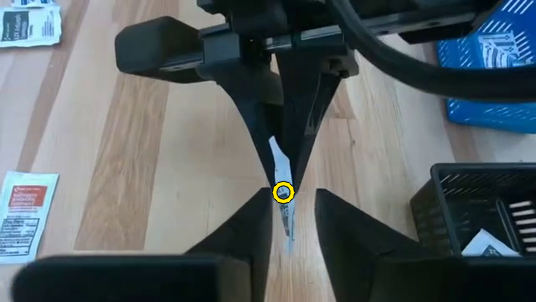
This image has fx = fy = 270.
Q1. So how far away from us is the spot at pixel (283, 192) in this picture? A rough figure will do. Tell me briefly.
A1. Approximately 15 cm.

